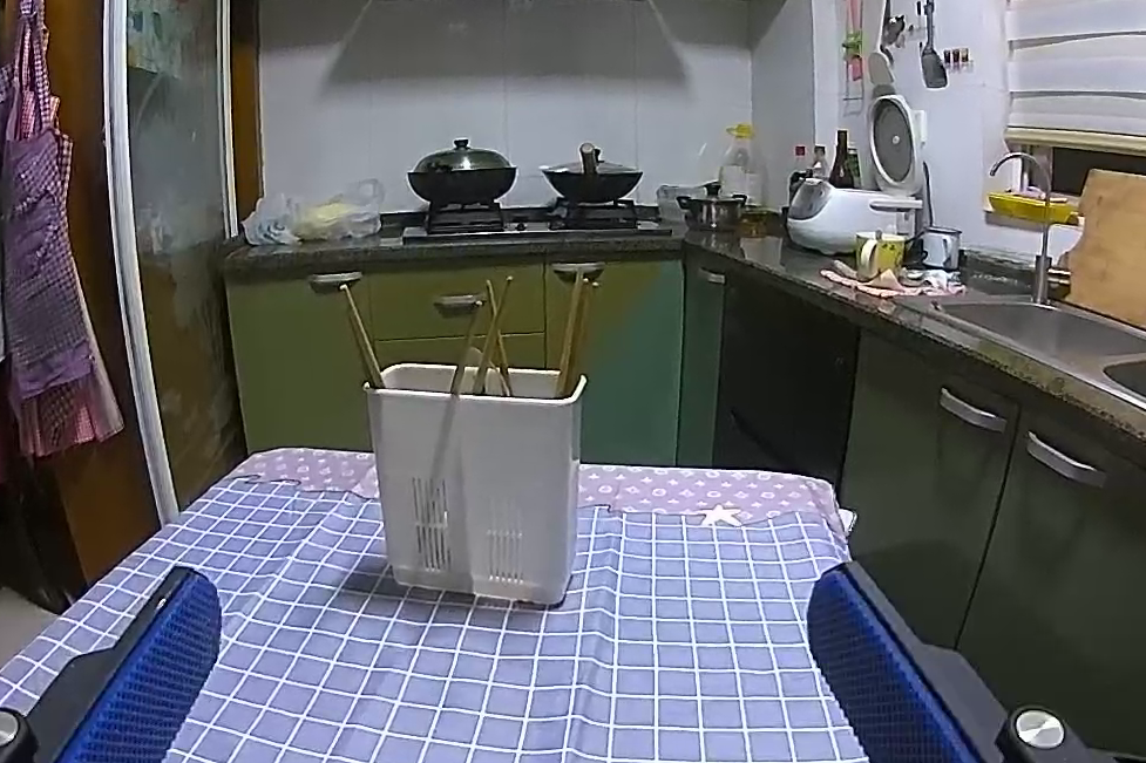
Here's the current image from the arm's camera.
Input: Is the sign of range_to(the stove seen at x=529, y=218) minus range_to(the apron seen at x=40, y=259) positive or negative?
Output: positive
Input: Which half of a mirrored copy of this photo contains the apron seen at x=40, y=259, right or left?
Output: right
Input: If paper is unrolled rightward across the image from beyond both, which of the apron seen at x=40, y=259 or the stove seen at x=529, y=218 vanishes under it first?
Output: the apron
